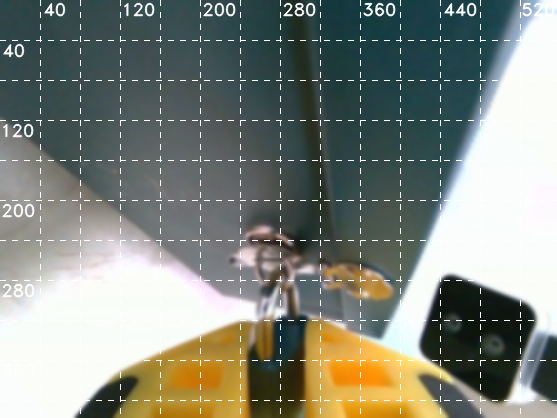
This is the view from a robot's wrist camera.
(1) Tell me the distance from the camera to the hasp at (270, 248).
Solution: around 3.3in
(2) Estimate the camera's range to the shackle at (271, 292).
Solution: around 3.0in
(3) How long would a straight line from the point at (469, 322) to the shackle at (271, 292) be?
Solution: around 4.4in
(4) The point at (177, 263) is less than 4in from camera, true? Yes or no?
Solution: no
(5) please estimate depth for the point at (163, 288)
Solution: around 6.0in
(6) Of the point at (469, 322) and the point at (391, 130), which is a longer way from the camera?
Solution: the point at (469, 322)
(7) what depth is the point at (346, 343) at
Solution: around 3.0in
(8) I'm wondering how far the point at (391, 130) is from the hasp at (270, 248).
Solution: around 1.8in
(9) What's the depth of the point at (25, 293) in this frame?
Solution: around 3.7in
